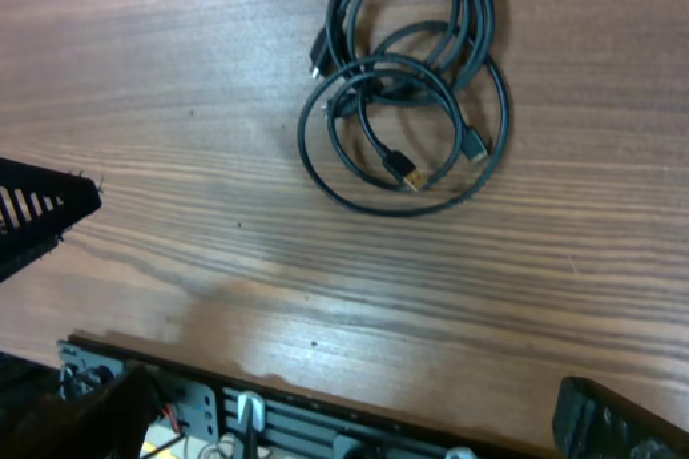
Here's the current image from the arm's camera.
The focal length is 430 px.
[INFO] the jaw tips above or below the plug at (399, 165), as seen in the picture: below
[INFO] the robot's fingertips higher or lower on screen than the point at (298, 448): higher
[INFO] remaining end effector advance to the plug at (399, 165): 0.212 metres
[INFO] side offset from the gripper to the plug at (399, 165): right: 0.026 metres
